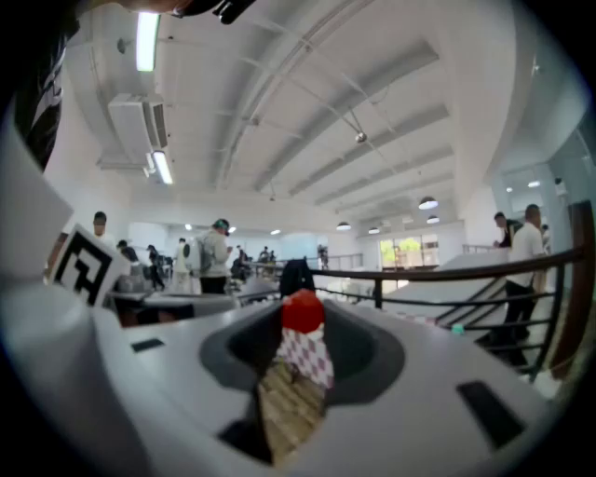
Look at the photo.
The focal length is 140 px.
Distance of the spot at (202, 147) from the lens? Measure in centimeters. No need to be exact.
243 centimeters from the camera.
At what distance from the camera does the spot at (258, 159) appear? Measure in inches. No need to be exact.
I'd estimate 129 inches.
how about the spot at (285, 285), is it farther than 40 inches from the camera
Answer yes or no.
yes
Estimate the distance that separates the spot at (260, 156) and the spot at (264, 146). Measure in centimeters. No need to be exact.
roughly 38 centimeters
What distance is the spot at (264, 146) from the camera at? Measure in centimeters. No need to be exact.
The camera is 285 centimeters from the spot at (264, 146).
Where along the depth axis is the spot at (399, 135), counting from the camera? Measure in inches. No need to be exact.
89 inches from the camera.
